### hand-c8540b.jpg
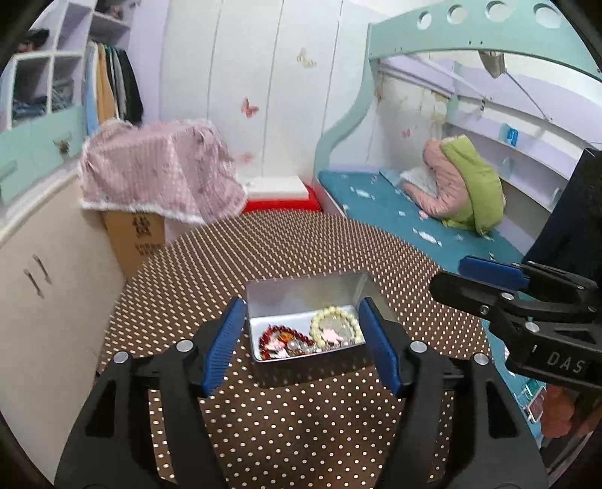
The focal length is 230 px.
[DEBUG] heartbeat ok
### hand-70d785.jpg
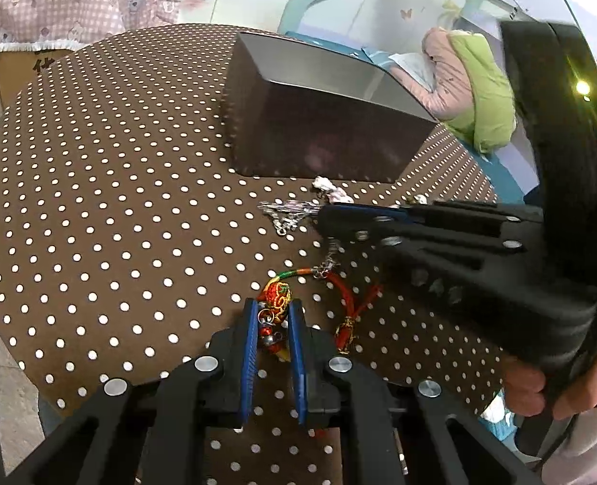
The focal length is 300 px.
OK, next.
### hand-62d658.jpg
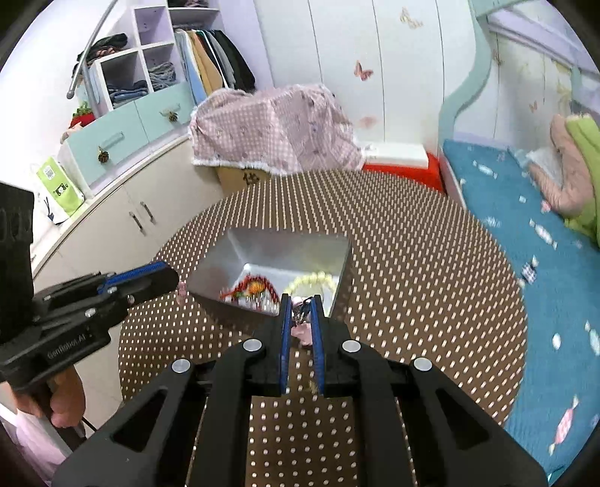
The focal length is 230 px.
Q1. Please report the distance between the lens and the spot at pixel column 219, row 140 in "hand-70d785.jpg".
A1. 0.200 m

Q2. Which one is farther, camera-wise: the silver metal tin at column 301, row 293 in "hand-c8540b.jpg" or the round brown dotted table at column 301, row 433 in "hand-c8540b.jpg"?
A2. the silver metal tin

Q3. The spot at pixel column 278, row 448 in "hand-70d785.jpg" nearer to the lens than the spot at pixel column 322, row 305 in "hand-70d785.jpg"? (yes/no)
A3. yes

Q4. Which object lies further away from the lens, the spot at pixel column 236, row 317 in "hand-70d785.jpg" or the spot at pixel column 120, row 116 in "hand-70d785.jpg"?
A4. the spot at pixel column 120, row 116 in "hand-70d785.jpg"

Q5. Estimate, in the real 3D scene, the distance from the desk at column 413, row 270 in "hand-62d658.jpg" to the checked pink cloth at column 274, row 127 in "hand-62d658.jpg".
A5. 0.817 m

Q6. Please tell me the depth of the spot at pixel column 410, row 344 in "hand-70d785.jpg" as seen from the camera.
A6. 0.158 m

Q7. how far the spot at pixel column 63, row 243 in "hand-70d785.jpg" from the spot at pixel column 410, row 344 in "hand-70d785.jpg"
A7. 0.200 m

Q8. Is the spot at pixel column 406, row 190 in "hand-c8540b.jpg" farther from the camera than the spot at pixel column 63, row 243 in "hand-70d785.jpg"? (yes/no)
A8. yes

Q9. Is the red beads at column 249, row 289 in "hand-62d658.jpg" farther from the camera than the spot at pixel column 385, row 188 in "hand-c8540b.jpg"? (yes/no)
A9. no

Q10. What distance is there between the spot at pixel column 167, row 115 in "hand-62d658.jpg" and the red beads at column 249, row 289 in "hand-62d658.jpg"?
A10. 1.125 m

